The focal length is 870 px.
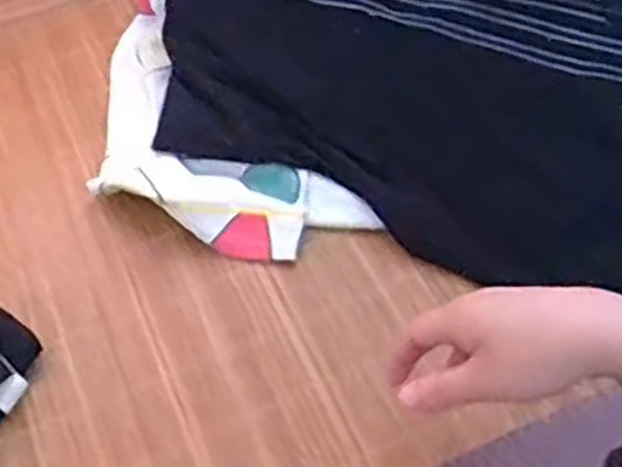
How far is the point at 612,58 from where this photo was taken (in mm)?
613

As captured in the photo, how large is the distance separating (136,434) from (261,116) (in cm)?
25.9

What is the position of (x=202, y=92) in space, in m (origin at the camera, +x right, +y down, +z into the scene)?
(-0.087, -0.113, 0.686)

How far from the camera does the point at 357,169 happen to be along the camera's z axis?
0.668m

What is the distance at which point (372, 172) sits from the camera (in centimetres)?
66.6

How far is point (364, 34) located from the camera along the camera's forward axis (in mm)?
649

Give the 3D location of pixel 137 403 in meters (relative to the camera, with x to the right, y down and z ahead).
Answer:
(-0.114, 0.110, 0.579)

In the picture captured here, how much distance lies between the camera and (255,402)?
1.914 feet

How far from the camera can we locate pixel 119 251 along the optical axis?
0.648m

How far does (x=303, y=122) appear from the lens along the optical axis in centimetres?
67.4

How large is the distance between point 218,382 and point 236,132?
19.9 cm

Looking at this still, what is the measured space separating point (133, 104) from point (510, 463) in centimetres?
39.6

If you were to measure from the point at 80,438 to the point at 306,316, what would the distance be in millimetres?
169

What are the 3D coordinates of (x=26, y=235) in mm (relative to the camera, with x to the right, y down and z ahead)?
(-216, 1, 655)

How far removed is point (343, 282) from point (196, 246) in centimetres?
11.2

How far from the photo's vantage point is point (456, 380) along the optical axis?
18.27 inches

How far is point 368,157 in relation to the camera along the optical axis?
665mm
